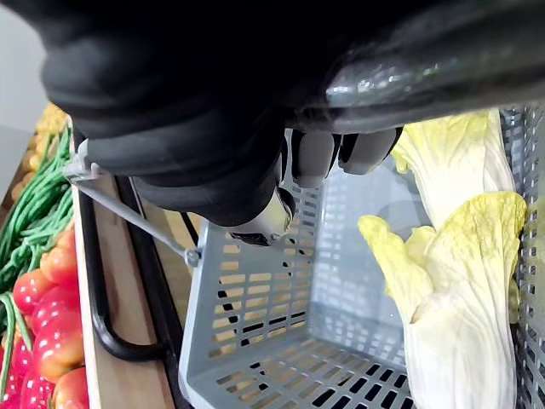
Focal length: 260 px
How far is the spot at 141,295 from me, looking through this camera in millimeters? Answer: 386 mm
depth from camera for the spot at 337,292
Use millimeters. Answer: 357 mm
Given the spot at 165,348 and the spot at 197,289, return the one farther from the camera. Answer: the spot at 165,348
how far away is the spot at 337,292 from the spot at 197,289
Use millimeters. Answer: 196 mm
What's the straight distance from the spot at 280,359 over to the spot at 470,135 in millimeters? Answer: 291 mm
